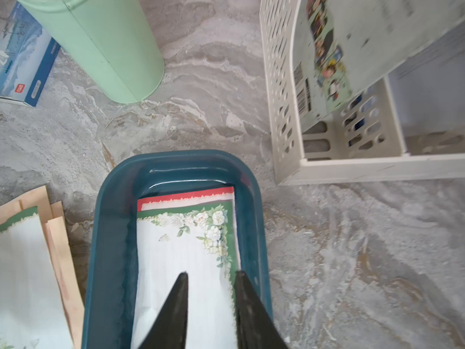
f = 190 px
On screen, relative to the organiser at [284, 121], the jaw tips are lower.
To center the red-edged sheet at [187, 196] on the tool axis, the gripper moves 3.5 centimetres left and 4.8 centimetres down.
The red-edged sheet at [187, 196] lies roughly 15.7 centimetres from the fingertips.
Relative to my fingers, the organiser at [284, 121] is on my right.
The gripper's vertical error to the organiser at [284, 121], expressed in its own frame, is 4.0 centimetres up.
